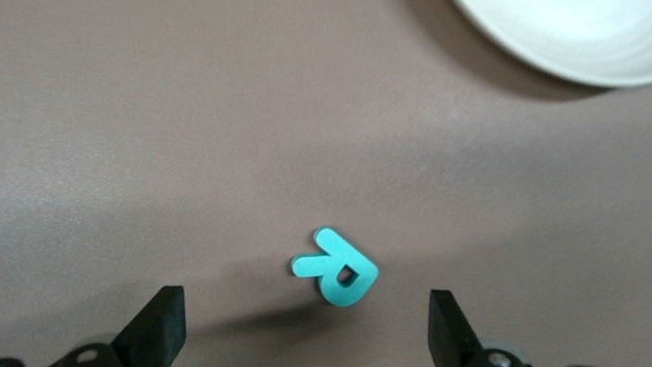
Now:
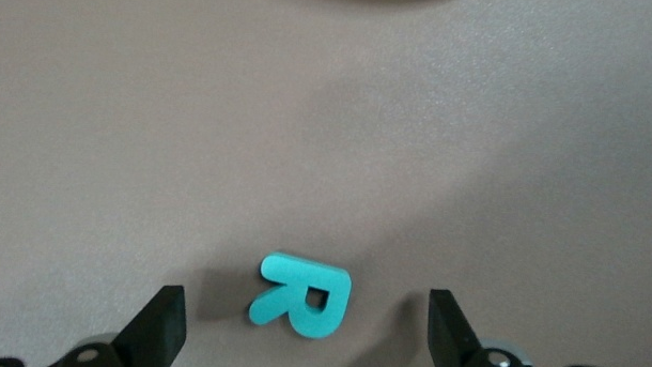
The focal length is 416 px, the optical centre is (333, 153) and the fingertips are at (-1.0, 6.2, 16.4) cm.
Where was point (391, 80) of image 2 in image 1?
[467, 139]
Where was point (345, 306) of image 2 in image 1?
[367, 290]
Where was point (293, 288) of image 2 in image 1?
[333, 260]
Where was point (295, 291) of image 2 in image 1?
[334, 263]
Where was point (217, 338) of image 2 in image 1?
[261, 275]
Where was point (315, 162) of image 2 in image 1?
[386, 176]
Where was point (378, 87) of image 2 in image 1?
[456, 139]
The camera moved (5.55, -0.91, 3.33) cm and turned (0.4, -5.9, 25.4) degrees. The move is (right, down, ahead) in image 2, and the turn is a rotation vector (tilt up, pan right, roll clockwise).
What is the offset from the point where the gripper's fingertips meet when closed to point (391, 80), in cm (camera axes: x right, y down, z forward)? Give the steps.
Match in image 1: (467, 139)
Lens distortion: small
Corrected for the turn = (467, 139) rotated by (-0.4, 5.9, -25.4) degrees = (495, 74)
Shift in x = 495 - 391 = 104 px
Pixels from centre = 495 - 333 = 162 px
Depth = (focal length * move right - pixels from centre * move ahead) / shift = (416 * 5.55 - 162 * 3.33) / 104 = (2308.8 - 539.46) / 104 = 1769.34 / 104 = 17.0 cm
Right of the camera = (x - centre x) * depth / focal length = (391 - 333) * 17.0 / 416 = 2.4 cm
Down from the camera = (y - centre y) * depth / focal length = (80 - 153) * 17.0 / 416 = -3.0 cm
From the fingertips = (right, down, depth) - fingertips = (2.4, -3.0, 17.0) - (-1.0, 6.2, 16.4) = (3.4, -9.2, 0.6) cm
Between the fingers? no
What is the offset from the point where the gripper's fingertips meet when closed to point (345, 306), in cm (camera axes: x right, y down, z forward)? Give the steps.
Match in image 1: (367, 290)
Lens distortion: small
Corrected for the turn = (367, 290) rotated by (-0.4, 5.9, -25.4) degrees = (467, 258)
Shift in x = 467 - 345 = 122 px
Pixels from centre = 467 - 333 = 134 px
Depth = (focal length * move right - pixels from centre * move ahead) / shift = (416 * 5.55 - 134 * 3.33) / 122 = (2308.8 - 446.22) / 122 = 1862.58 / 122 = 15.3 cm
Right of the camera = (x - centre x) * depth / focal length = (345 - 333) * 15.3 / 416 = 0.4 cm
Down from the camera = (y - centre y) * depth / focal length = (306 - 153) * 15.3 / 416 = 5.6 cm
From the fingertips = (right, down, depth) - fingertips = (0.4, 5.6, 15.3) - (-1.0, 6.2, 16.4) = (1.4, -0.6, -1.1) cm
Between the fingers? yes
